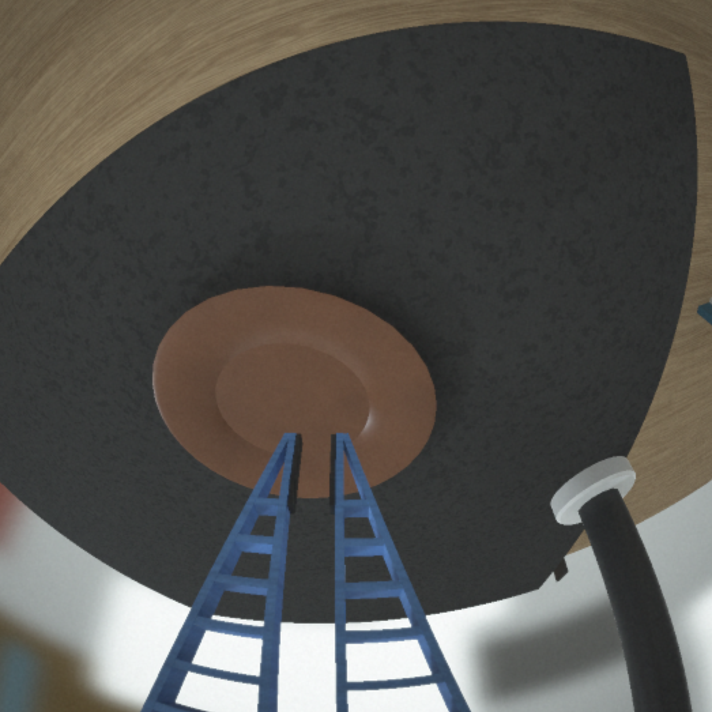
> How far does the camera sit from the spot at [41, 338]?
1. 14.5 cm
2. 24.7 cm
1. 14.5 cm
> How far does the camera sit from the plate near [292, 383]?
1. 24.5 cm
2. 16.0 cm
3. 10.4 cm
2. 16.0 cm
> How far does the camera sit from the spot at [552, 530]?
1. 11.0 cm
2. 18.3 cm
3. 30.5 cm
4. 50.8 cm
3. 30.5 cm
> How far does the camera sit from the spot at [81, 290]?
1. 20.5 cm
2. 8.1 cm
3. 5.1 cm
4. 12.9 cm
4. 12.9 cm
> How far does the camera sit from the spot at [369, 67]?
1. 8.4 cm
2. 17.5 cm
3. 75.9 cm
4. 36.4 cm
1. 8.4 cm
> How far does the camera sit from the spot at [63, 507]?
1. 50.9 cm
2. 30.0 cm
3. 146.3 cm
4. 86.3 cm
2. 30.0 cm
